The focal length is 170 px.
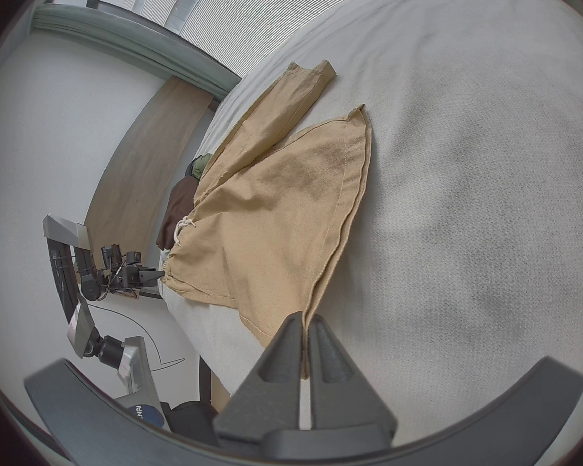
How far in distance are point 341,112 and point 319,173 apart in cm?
10.1

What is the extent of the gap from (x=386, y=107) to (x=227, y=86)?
1.441m

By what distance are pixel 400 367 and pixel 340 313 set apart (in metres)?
0.060

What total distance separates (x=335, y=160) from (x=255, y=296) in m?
0.157

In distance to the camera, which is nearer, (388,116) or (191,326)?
(388,116)

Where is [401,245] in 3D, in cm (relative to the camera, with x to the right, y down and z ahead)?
(7.6, 1.0, 10.8)

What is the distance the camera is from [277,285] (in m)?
0.170

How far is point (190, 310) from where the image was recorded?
36.9 centimetres

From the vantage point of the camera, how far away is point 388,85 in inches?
5.45

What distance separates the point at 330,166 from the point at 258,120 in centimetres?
29.9

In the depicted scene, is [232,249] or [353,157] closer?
[353,157]

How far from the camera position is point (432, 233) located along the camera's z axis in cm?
9.4

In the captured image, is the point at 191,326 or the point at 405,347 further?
the point at 191,326

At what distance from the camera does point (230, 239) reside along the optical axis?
24.8 centimetres

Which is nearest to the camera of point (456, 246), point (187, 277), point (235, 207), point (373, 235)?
point (456, 246)

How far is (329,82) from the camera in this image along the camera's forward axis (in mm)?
214

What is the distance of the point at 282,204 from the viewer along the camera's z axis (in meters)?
0.196

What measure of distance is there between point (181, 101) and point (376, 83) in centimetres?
143.2

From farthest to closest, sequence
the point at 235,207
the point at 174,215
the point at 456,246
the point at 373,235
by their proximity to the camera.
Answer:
the point at 174,215 → the point at 235,207 → the point at 373,235 → the point at 456,246

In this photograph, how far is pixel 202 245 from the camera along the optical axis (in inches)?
12.00

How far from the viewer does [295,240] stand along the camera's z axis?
6.67 inches

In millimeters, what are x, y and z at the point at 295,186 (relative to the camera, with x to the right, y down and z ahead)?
(4, -50, 184)

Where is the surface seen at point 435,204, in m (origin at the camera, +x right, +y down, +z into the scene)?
(0.097, -0.018, 0.095)
